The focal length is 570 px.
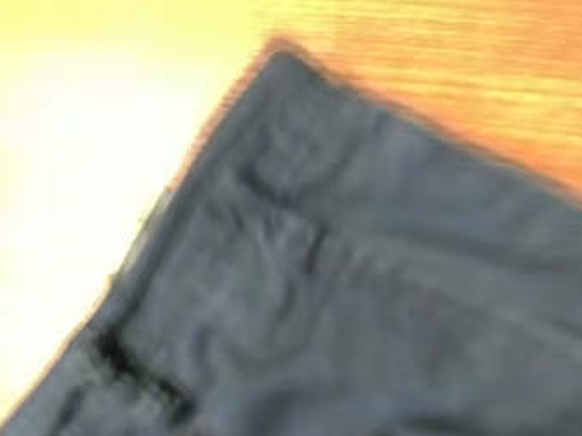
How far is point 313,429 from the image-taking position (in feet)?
0.497

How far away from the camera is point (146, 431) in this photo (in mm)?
166

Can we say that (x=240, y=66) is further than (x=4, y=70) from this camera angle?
No

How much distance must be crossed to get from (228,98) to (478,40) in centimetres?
7.7

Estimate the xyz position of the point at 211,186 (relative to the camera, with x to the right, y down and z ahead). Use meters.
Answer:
(-0.025, -0.010, 0.177)

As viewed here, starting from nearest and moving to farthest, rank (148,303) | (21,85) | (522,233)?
(522,233), (148,303), (21,85)

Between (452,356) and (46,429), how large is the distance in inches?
5.07

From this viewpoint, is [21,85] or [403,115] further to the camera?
[21,85]

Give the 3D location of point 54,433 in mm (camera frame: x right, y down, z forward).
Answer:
(-75, 68, 175)

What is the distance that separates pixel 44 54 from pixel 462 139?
0.500ft

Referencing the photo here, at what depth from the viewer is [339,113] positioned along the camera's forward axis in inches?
6.64

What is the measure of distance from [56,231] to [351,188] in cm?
10.2

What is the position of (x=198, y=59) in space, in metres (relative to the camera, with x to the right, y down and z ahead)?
(-0.030, -0.052, 0.188)

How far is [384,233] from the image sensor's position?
157 millimetres

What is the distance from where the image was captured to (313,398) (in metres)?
0.153

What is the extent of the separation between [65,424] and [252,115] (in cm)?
11.4

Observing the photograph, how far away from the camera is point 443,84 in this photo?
0.161m

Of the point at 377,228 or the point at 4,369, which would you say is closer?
the point at 377,228

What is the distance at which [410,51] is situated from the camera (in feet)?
0.545

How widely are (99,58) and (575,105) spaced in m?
0.154

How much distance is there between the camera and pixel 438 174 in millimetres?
156

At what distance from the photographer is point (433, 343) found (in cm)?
14.7

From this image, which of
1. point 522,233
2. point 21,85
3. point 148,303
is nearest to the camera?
point 522,233
